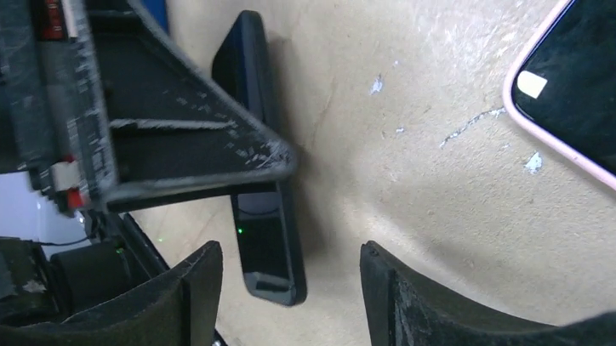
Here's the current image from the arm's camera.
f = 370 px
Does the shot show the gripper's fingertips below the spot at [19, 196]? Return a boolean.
true
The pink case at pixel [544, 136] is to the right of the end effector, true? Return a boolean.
true
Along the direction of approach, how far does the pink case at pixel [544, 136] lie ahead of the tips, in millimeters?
10mm
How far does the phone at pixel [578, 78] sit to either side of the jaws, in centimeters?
right 9cm
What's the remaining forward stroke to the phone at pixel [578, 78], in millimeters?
17mm
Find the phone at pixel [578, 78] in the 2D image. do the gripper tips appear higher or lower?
lower
